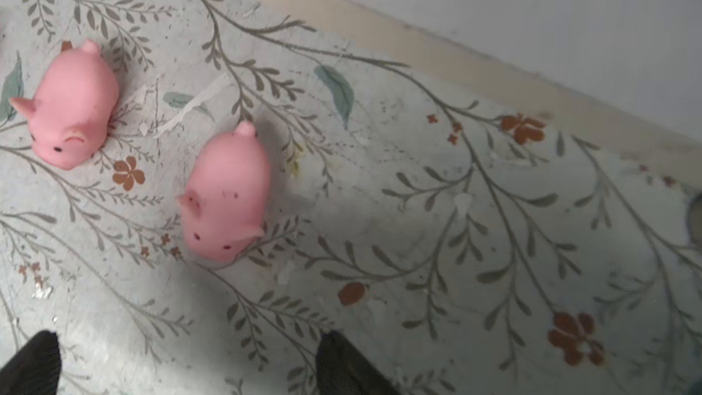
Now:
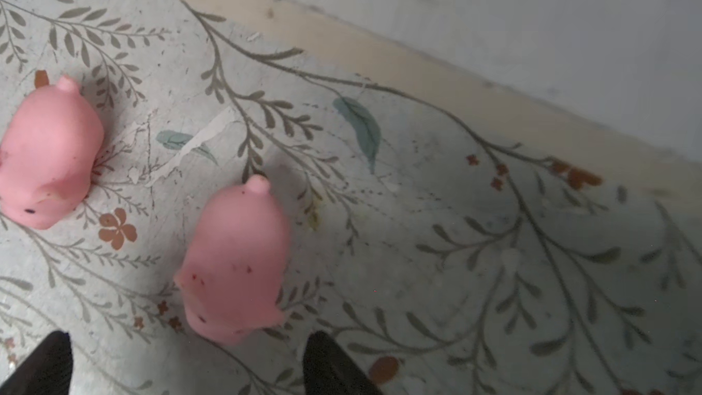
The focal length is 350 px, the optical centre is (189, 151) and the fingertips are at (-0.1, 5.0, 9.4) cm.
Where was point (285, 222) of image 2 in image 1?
[268, 159]
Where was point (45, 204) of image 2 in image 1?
[71, 144]
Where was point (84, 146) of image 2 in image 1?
[103, 98]
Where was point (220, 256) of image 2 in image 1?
[213, 185]
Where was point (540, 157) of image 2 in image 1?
[491, 117]
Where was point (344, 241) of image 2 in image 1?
[320, 185]
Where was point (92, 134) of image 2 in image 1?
[110, 90]
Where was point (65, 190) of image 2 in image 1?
[87, 132]
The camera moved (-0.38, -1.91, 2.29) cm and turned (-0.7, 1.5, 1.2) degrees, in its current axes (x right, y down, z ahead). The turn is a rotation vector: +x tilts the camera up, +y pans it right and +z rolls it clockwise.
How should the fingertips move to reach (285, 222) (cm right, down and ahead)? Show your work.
In image 1: (268, 159)
Lens distortion: small
Without the rotation = (268, 159) rotated by (0.7, -1.5, -1.2) degrees = (259, 153)
Shift in y = 153 - 222 = -69 px
Pixels from centre = 153 - 151 = 2 px
Depth = (focal length · move down - pixels from centre · move ahead) / shift = (350 · (-1.91) - 2 · 2.29) / (-69) = (-668.5 - 4.58) / (-69) = -673.08 / (-69) = 9.8 cm
Right of the camera = (x - centre x) · depth / focal length = (285 - 189) · 9.8 / 350 = 2.7 cm
Down from the camera = (y - centre y) · depth / focal length = (222 - 151) · 9.8 / 350 = 2.0 cm
Offset = (right, down, depth) - fingertips = (2.7, 2.0, 9.8) - (-0.1, 5.0, 9.4) = (2.8, -3.0, 0.4) cm
If I closed now, would that point be between the fingertips? no
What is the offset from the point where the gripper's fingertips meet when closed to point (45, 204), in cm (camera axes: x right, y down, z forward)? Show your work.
In image 1: (71, 144)
Lens distortion: small
Without the rotation = (71, 144) rotated by (0.7, -1.5, -1.2) degrees = (61, 142)
Shift in y = 142 - 204 = -62 px
Pixels from centre = 142 - 151 = -9 px
Depth = (focal length · move down - pixels from centre · move ahead) / shift = (350 · (-1.91) - (-9) · 2.29) / (-62) = (-668.5 - (-20.61)) / (-62) = -647.89 / (-62) = 10.4 cm
Right of the camera = (x - centre x) · depth / focal length = (45 - 189) · 10.4 / 350 = -4.3 cm
Down from the camera = (y - centre y) · depth / focal length = (204 - 151) · 10.4 / 350 = 1.6 cm
Offset = (right, down, depth) - fingertips = (-4.3, 1.6, 10.4) - (-0.1, 5.0, 9.4) = (-4.2, -3.4, 1.0) cm
If I closed now, would that point be between the fingertips? no
